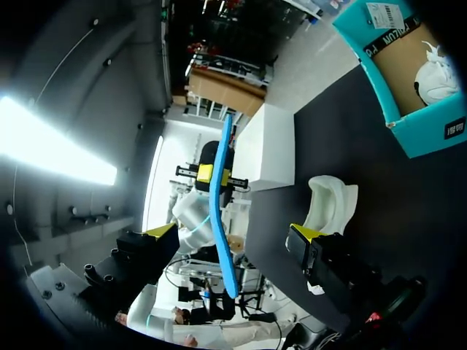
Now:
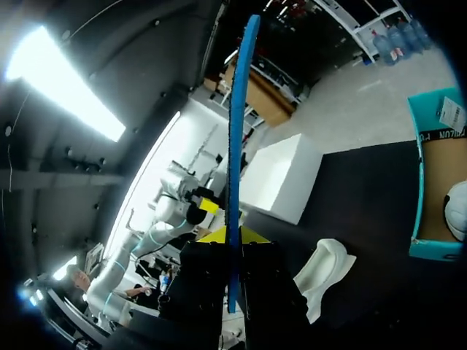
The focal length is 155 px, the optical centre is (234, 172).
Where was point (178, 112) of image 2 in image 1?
[160, 137]
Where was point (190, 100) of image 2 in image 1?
[167, 122]
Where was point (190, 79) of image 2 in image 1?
[160, 102]
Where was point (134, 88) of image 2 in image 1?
[111, 130]
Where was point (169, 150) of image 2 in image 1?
[165, 175]
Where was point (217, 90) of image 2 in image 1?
[188, 102]
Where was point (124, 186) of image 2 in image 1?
[137, 224]
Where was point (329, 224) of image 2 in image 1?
[321, 169]
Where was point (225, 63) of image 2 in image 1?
[186, 74]
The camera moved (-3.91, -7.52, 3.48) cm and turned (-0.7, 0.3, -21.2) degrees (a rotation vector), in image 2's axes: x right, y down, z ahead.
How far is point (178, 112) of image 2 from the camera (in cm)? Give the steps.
In image 1: (160, 137)
Lens distortion: too large to triangulate
Estimated depth ~ 459.9 cm
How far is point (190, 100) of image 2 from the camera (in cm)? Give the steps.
In image 1: (167, 122)
Lens distortion: too large to triangulate
Estimated depth ~ 474.3 cm
